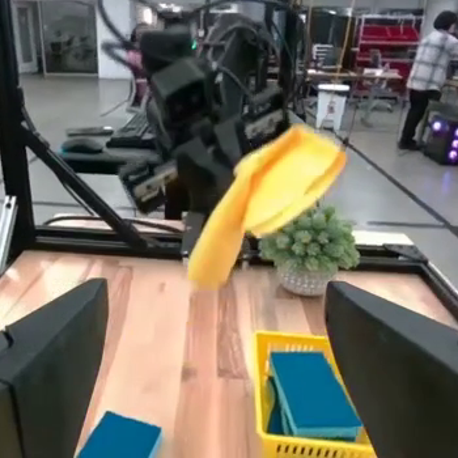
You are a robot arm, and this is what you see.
Reaching the blue sponge at pixel column 123, row 437 means the fingers travel 6.4 cm to the left, 29.1 cm down and 22.4 cm forward.
The yellow cloth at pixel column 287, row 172 sits 23.2 cm from the gripper's fingertips.
